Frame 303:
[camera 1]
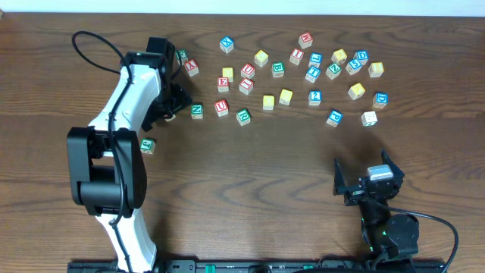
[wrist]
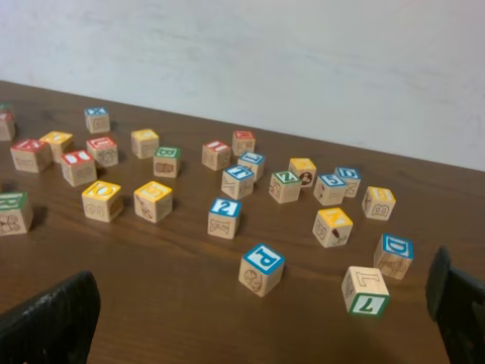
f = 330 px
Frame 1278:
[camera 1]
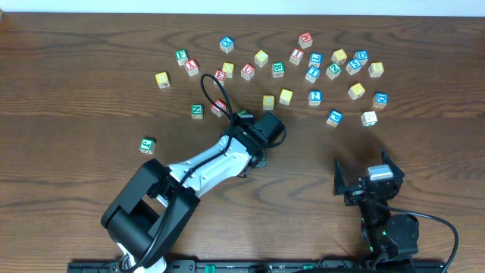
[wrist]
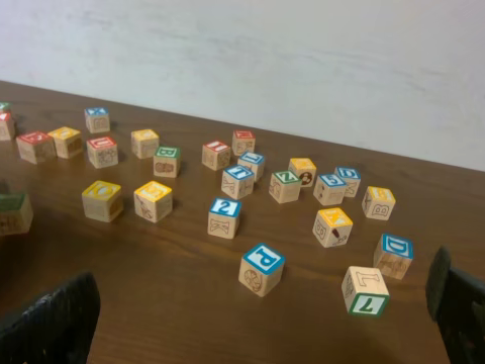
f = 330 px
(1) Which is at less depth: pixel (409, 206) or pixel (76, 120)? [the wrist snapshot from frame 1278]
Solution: pixel (409, 206)
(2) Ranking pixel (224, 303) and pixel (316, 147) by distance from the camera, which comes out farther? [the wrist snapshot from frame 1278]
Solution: Looks like pixel (316, 147).
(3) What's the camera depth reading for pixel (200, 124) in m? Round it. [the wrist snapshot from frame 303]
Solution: Close to 0.61m.
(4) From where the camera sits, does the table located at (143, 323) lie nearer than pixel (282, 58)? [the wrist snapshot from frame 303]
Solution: yes
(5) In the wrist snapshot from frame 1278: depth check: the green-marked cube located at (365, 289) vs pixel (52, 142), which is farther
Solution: Pixel (52, 142), by depth.
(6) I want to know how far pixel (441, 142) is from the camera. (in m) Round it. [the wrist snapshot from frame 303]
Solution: 0.58m from the camera.
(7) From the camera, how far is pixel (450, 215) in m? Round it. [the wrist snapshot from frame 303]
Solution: Somewhere near 0.45m.
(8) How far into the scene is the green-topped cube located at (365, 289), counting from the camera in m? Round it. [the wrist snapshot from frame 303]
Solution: I'd estimate 0.28m.
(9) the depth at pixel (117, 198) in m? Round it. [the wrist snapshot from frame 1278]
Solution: Pixel (117, 198) sits about 0.36m away.
